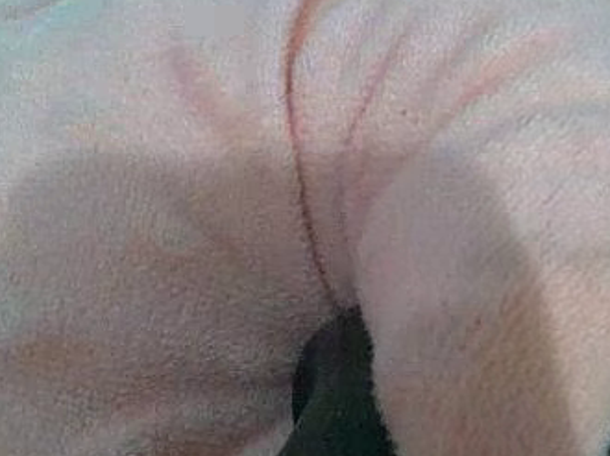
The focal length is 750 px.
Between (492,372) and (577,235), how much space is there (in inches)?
0.62

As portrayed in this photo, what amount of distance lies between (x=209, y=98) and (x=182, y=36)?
1.3 cm

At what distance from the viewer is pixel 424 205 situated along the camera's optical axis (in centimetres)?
7.8

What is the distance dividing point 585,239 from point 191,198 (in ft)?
0.18

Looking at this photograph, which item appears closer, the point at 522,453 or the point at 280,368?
the point at 522,453

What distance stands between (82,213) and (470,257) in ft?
0.17

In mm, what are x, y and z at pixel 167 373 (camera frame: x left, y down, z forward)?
(17, 18, 94)

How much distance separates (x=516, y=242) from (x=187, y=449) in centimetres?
4.9

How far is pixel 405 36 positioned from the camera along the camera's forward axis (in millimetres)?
101

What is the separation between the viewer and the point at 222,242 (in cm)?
10.0

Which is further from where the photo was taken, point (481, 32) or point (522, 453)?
point (481, 32)

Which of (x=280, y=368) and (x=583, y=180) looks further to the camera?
(x=280, y=368)

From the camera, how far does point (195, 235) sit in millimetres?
100

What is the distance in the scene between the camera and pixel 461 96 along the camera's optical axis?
0.295ft

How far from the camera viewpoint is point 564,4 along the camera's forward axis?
99mm

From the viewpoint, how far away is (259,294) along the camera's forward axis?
0.10 m

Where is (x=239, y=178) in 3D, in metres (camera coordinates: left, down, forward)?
(0.008, -0.006, 0.102)

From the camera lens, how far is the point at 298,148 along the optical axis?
10.2 centimetres

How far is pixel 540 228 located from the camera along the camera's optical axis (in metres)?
0.07

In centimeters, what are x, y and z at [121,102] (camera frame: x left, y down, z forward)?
(2.5, -1.7, 10.7)
